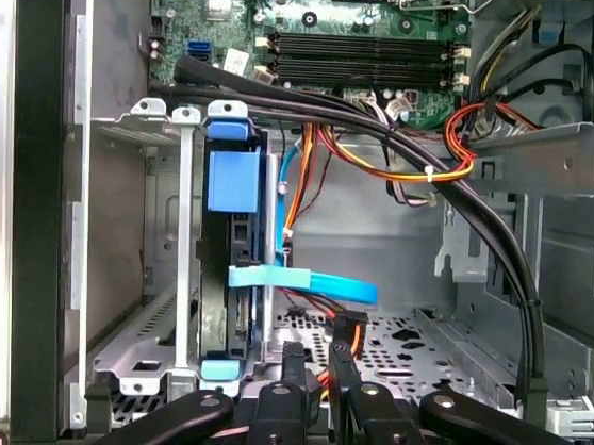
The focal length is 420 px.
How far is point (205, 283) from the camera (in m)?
0.188
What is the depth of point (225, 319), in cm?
19.0
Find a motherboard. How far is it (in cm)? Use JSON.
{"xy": [293, 11], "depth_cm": 32.1}
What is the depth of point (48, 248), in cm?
16.5
